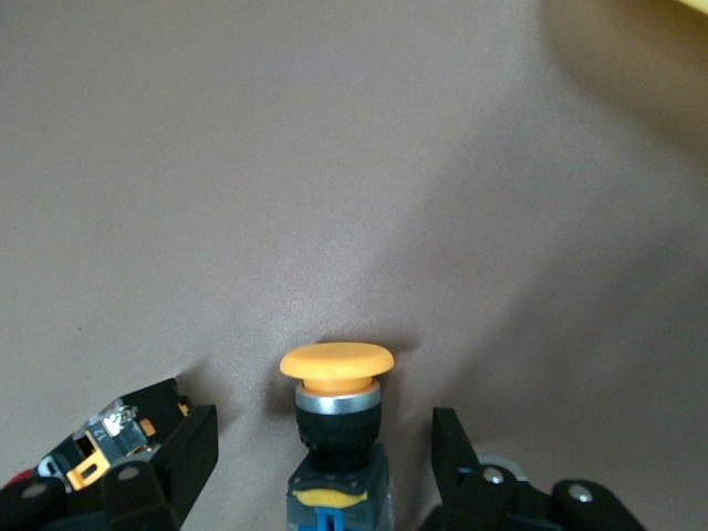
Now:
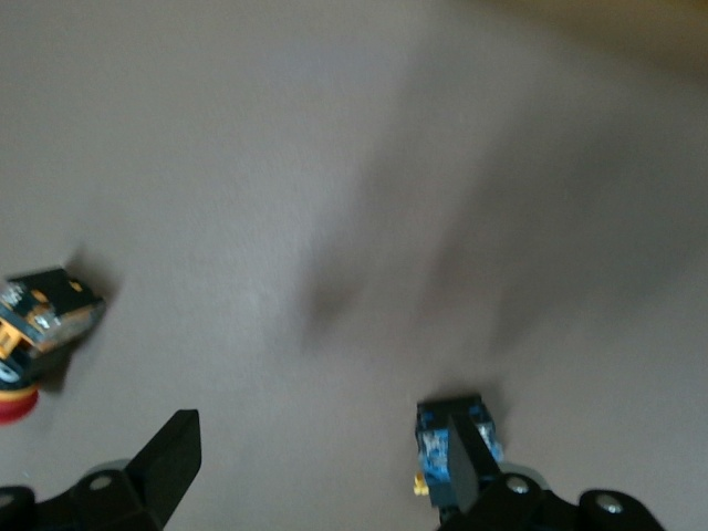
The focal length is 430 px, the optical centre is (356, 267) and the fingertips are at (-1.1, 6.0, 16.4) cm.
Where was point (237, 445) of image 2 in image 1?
out of view
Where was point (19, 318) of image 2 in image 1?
[116, 452]
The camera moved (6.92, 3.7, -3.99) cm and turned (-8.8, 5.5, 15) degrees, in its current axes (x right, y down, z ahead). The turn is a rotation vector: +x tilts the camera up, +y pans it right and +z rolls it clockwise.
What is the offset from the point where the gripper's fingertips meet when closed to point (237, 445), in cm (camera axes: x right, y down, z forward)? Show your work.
In image 1: out of view, so can't triangulate
Estimated depth: about 23.1 cm
Right of the camera: about -6.5 cm
Down from the camera: about 9.7 cm
From the fingertips = (right, down, depth) - fingertips = (-6.5, 9.7, 23.1) - (-1.1, 6.0, 16.4) = (-5.4, 3.7, 6.7) cm
Is that point where the fingertips would close? no
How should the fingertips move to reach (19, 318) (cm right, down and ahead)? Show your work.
In image 1: (116, 452)
Lens distortion: small
Without the rotation = (116, 452) rotated by (8.8, -5.5, -15) degrees = (125, 445)
Parallax in y = 445 - 318 = 127 px
Pixels from centre = 445 - 267 = 178 px
Depth = (focal length * move down - pixels from centre * move ahead) / parallax = (430 * 3.7 - 178 * (-3.99)) / 127 = (1591 - (-710.22)) / 127 = 2301.22 / 127 = 18.1 cm
Right of the camera: about -14.4 cm
Down from the camera: about 2.2 cm
From the fingertips = (right, down, depth) - fingertips = (-14.4, 2.2, 18.1) - (-1.1, 6.0, 16.4) = (-13.3, -3.8, 1.7) cm
Is that point where the fingertips would close? no
